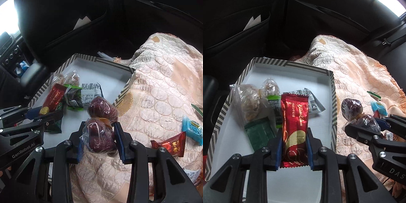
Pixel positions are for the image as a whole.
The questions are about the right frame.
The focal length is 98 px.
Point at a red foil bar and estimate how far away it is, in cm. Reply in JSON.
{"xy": [294, 123], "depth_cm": 10.5}
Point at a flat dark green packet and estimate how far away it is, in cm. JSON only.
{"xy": [258, 133], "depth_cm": 17.2}
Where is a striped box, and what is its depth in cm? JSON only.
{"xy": [333, 98], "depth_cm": 20.8}
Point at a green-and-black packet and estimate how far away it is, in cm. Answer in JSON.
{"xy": [276, 107], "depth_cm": 16.5}
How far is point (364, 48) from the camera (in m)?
0.49
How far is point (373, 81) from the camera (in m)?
0.34
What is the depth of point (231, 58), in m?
0.23
